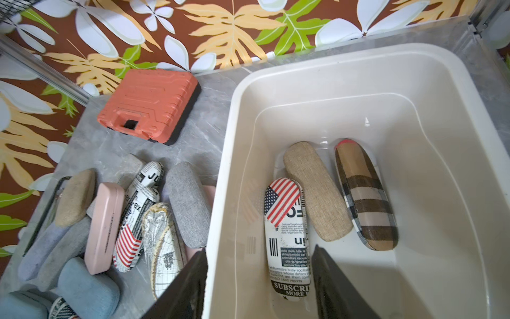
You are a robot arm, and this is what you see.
Give me the depth of the tan woven case at column 315, row 190. Reply in plain English.
Answer:
The depth of the tan woven case at column 315, row 190 is 28.6 centimetres.
Can I get the width of the tan woven case at column 315, row 190? Reply in plain English.
Answer:
Width-wise, the tan woven case at column 315, row 190 comes in at 5.2 centimetres.
Find the true width of the flag newspaper case at column 287, row 234. Reply in plain English.
Answer:
The flag newspaper case at column 287, row 234 measures 6.2 centimetres across.
Let me check the distance from the plaid case at column 364, row 193 to the tan woven case at column 315, row 190. Reply in plain English.
Answer:
Straight-line distance, the plaid case at column 364, row 193 to the tan woven case at column 315, row 190: 6.7 centimetres.
